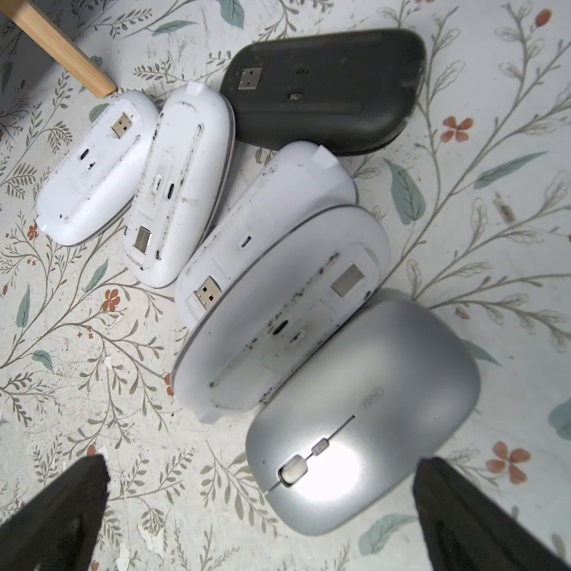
Prompt: What horizontal-and-vertical displacement aligns the gripper with the white mouse at (x=178, y=192)?
Response: 0.048 m to the left, 0.051 m up.

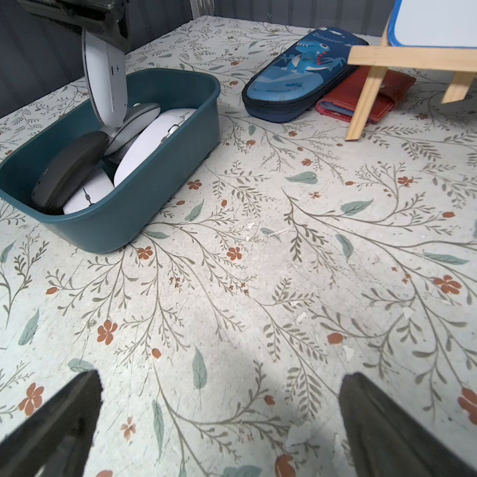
Prompt: What horizontal-and-vertical displacement aligns the gripper with the blue dinosaur pencil case at (x=286, y=88)?
Response: 0.077 m to the right, 0.091 m up.

